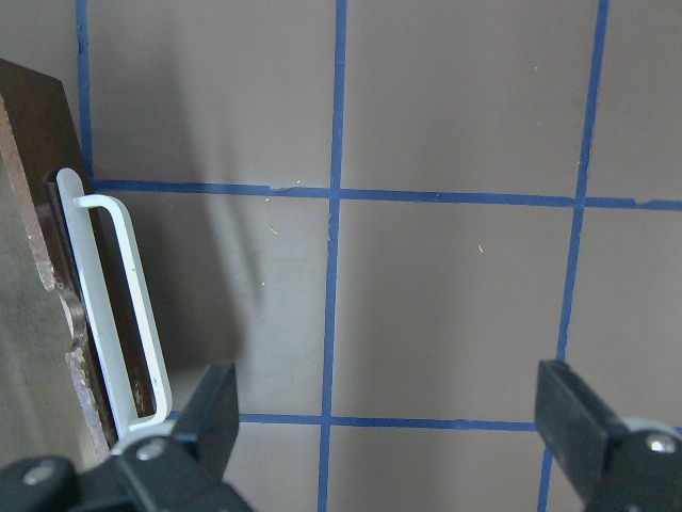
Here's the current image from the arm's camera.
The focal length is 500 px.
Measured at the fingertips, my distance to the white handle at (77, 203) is 29.2 centimeters.
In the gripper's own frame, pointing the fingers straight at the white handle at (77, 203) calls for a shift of 20.9 centimeters to the left and 3.3 centimeters up.
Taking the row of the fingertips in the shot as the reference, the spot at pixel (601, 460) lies below it.
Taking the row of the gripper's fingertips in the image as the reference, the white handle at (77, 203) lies above it.
